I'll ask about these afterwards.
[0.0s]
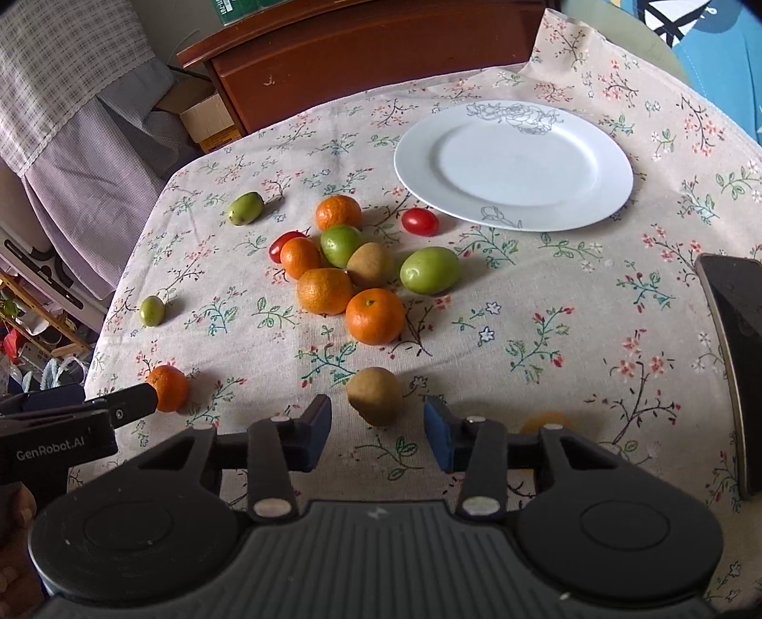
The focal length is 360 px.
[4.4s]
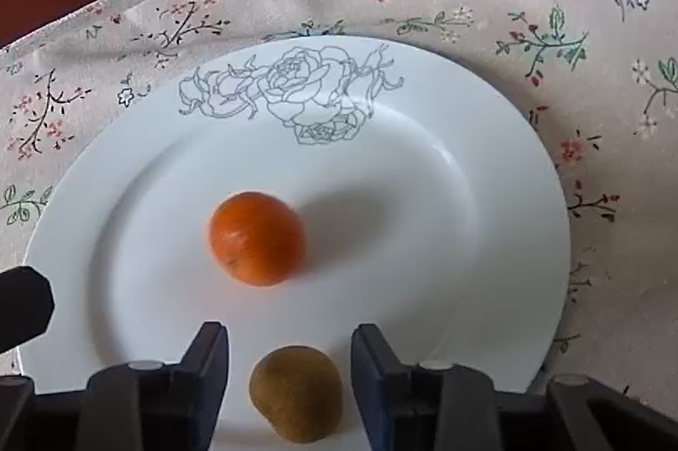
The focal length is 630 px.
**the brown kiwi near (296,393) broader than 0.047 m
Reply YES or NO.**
NO.

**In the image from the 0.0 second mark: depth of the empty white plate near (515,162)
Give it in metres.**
~0.260 m.

